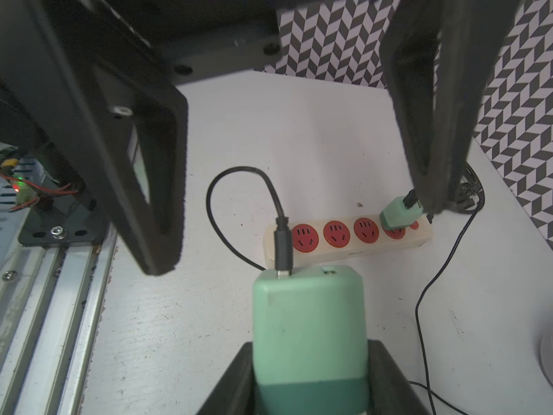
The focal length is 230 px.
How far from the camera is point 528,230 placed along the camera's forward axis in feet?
1.38

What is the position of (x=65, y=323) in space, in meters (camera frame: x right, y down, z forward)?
(-0.200, 0.103, 0.232)

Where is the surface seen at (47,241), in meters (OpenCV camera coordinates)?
(-0.237, 0.034, 0.256)

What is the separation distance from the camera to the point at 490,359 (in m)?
0.28

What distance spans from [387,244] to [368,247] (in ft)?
0.11

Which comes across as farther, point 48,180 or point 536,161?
point 536,161

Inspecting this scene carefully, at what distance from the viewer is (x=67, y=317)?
0.23 meters

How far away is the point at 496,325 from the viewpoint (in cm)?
30.2

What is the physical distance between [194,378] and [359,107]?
1.771ft

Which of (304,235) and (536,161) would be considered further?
(536,161)

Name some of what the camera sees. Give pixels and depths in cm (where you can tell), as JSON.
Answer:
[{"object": "power strip", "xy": [344, 247], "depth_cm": 29.4}, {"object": "mint-green adapter", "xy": [308, 323], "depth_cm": 7.4}, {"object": "black cable", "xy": [246, 169]}]

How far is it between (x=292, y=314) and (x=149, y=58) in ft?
0.30

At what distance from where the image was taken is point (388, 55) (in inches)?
3.59

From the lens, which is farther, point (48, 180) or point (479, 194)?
point (479, 194)

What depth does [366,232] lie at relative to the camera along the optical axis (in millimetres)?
311

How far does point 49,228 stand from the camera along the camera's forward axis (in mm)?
264

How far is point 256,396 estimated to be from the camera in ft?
0.24

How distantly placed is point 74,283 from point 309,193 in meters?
0.30
